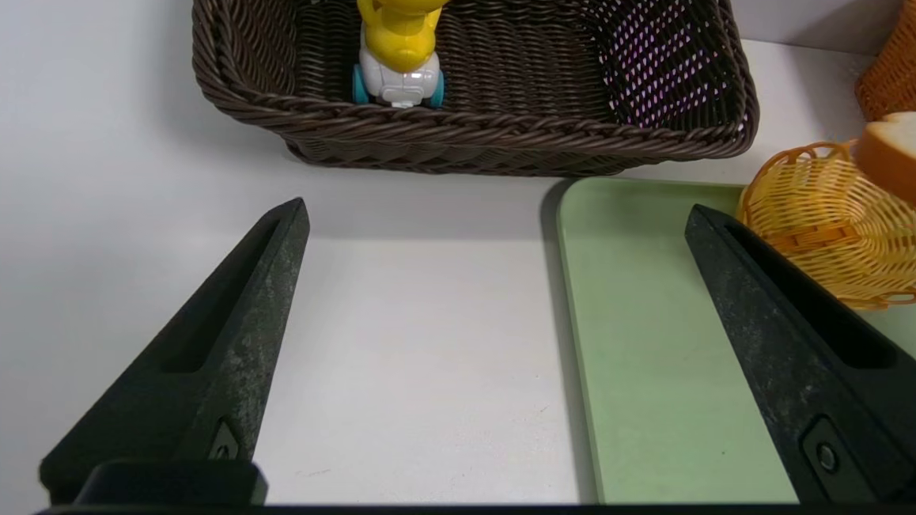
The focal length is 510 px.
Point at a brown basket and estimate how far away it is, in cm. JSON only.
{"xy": [505, 142], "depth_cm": 24.3}
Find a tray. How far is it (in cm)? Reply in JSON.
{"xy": [663, 340], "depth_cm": 32.6}
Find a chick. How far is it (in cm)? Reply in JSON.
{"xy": [403, 17], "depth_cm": 28.4}
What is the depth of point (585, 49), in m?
0.404
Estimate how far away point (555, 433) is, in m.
0.290
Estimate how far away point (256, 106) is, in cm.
22.0
